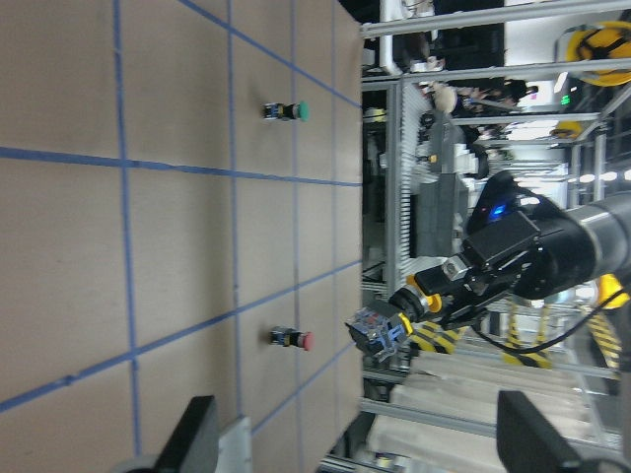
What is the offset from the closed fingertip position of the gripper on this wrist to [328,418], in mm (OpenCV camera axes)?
(10, 324, 808)

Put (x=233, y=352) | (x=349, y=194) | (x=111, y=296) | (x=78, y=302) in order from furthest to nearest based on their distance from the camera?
(x=349, y=194) → (x=233, y=352) → (x=111, y=296) → (x=78, y=302)

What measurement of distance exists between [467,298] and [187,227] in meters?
0.358

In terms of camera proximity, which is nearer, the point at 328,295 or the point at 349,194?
the point at 328,295

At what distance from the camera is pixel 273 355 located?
2.562 ft

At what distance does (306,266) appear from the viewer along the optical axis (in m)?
0.863

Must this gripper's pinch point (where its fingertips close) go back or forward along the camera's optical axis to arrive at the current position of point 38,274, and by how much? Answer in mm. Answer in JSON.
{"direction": "forward", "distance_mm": 274}

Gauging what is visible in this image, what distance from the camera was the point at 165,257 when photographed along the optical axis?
56.6 cm

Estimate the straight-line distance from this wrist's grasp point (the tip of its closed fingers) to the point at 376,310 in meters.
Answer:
0.395

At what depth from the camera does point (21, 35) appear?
411 millimetres

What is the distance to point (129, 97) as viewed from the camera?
20.18 inches

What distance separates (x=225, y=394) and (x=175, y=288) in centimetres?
19.7

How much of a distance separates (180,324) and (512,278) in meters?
0.404

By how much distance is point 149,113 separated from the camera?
53.6 cm

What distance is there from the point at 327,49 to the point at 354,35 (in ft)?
0.439

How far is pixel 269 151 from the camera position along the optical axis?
0.746 m

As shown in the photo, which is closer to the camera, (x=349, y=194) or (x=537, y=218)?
(x=537, y=218)

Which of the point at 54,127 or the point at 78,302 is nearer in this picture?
the point at 54,127

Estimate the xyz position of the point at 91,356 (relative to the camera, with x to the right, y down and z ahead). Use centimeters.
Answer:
(-24.1, 12.5, 48.5)

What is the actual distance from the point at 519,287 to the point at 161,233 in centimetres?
42.0

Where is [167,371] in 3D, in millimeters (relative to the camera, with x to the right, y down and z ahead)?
(-191, 168, 577)

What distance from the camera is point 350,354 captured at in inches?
41.26

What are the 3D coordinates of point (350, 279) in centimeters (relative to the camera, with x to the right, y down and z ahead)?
(7.3, 9.3, 103.2)

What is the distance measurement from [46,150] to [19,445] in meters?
0.279

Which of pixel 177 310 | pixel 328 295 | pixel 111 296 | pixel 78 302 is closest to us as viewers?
pixel 78 302

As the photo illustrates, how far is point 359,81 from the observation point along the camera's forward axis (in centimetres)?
102.9

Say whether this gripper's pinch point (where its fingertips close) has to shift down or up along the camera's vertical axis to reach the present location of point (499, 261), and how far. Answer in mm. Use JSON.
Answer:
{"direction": "up", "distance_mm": 34}
